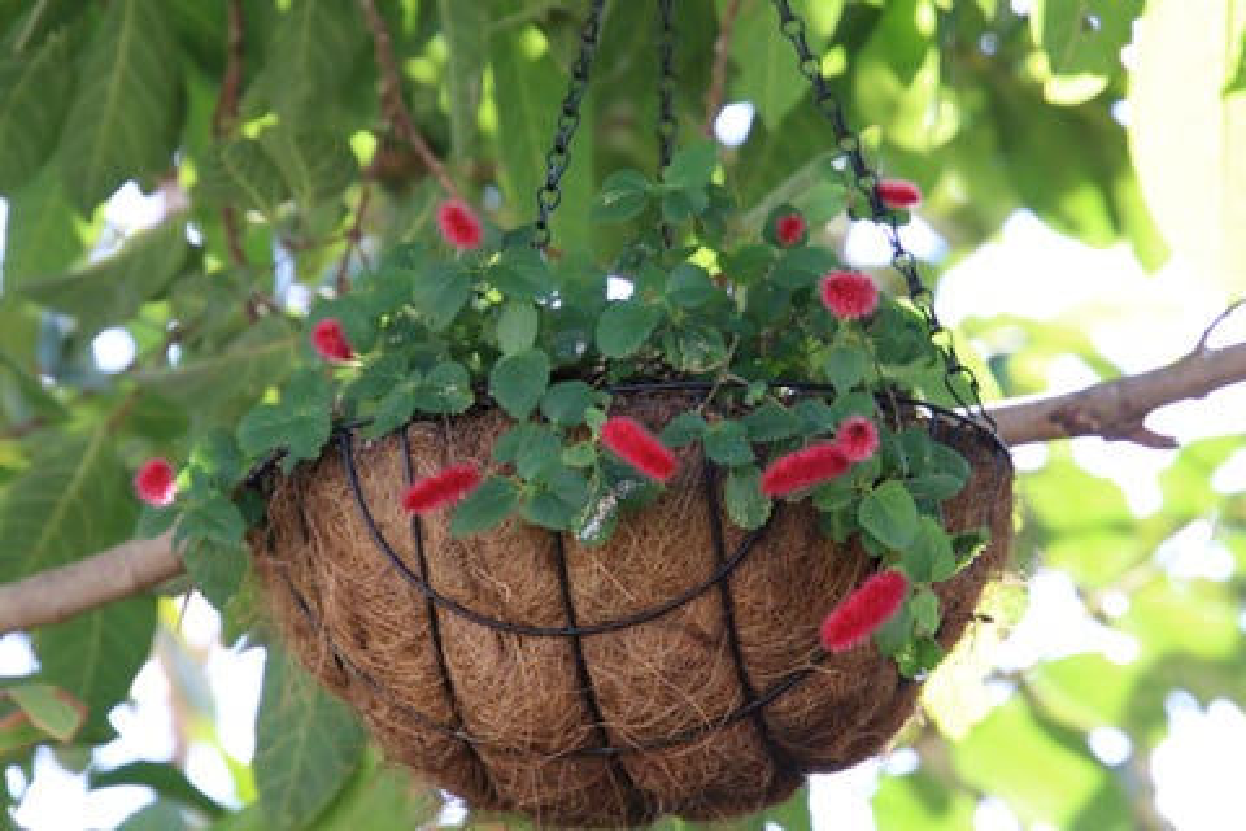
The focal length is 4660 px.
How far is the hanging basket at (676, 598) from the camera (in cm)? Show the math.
Edge pixels: (250, 540), (1006, 560)
True span ≈ 31.9 cm
Apparent span = √((1006 - 250)² + (560 - 540)²) = 756 px
Depth = focal length × true span / apparent span = 4660 × 31.9 / 756 = 196.6 cm
